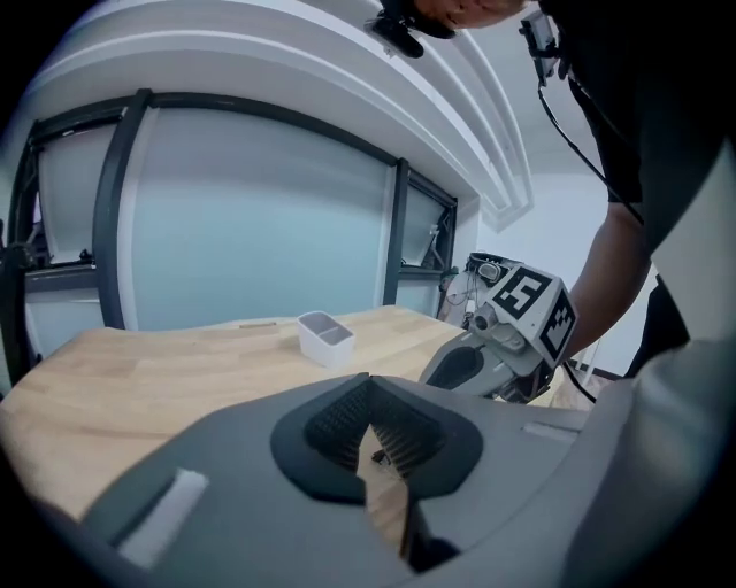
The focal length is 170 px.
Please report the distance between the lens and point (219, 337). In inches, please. About 16 inches
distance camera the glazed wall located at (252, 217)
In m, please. About 0.77 meters
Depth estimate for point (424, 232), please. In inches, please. About 71 inches
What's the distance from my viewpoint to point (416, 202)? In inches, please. About 61 inches
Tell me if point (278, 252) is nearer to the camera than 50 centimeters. No
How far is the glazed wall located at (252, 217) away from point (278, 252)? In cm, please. About 23 centimeters
